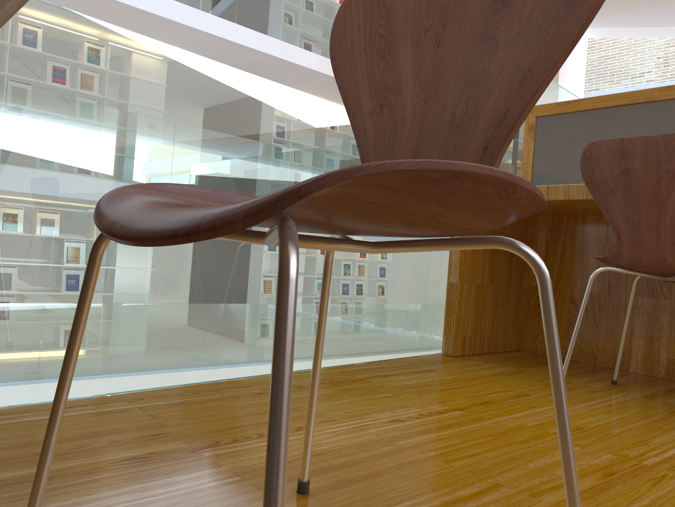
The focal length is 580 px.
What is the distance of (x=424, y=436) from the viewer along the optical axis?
112 centimetres

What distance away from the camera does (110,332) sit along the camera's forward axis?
1228 mm

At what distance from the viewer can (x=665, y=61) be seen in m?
8.89

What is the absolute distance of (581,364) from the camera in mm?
2172

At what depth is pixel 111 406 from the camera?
1.16 metres

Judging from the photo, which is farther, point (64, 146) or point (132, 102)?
point (132, 102)

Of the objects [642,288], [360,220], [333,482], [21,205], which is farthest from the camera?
[642,288]

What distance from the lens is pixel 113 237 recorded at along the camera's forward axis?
456 millimetres

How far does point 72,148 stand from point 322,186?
98 cm

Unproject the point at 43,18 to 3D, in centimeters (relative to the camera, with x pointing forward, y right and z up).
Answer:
(110, -55, 44)

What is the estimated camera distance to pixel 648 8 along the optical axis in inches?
323

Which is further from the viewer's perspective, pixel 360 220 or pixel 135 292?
pixel 135 292

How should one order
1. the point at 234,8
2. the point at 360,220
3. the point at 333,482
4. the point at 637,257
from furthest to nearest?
the point at 234,8 > the point at 637,257 > the point at 333,482 > the point at 360,220

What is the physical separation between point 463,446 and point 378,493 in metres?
0.30

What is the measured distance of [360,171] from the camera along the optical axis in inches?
13.4

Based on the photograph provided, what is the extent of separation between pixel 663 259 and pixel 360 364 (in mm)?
885

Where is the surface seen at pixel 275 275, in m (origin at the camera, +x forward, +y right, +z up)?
(1.55, -0.17, -0.06)

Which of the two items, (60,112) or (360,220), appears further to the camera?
(60,112)

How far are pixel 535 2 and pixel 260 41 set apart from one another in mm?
7096

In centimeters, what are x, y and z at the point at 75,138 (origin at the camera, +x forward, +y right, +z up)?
(115, -52, 23)

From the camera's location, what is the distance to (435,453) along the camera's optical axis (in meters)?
1.03

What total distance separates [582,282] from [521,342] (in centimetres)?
35

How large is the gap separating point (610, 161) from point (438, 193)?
51.2 inches
